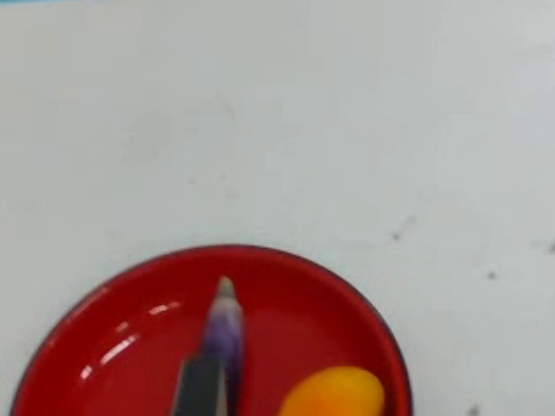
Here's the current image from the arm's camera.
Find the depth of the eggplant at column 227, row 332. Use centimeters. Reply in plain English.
Approximately 64.9 cm.
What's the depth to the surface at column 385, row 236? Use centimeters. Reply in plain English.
Depth: 72.0 cm.
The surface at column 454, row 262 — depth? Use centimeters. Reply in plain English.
70.1 cm or so.
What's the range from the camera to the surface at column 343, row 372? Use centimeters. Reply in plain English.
It's roughly 62.0 cm from the lens.
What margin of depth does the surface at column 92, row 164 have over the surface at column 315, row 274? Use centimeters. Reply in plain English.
That's about 13.0 cm.
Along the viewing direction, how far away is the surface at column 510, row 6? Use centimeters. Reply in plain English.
It's roughly 83.9 cm from the lens.
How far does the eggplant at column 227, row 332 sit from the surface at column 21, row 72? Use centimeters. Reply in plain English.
Around 33.8 cm.
